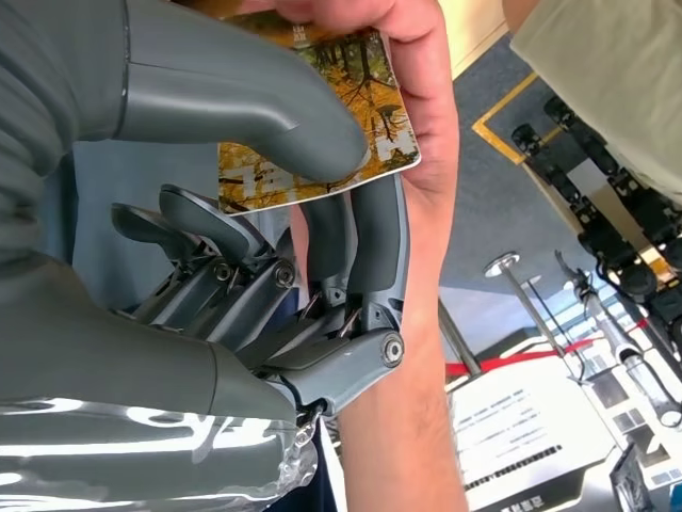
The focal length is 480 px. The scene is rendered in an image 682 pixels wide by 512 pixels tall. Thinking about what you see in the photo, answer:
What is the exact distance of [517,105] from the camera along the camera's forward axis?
202.7 cm

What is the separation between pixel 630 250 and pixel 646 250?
2.14 inches

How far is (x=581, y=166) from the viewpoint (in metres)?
1.990

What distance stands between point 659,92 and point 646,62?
0.091 feet

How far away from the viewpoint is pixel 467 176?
2.312 metres

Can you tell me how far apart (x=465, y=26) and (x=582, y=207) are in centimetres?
168.8

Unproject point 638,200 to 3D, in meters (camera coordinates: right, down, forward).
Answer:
(1.106, -0.208, 1.731)

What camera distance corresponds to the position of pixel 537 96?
203.5 cm

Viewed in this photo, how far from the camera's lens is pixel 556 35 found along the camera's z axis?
0.426m

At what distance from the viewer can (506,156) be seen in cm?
227.8

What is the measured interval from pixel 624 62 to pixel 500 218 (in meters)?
2.509

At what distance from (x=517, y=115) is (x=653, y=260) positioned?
2.732 ft

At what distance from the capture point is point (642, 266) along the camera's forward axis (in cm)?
166.9

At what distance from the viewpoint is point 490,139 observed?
2.131 meters

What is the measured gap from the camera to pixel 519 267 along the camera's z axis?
3611 millimetres

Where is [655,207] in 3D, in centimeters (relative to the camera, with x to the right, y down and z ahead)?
(114.3, -17.6, 168.9)

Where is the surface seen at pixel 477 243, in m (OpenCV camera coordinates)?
(0.871, -0.078, 3.010)

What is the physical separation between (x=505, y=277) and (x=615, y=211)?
193.3cm
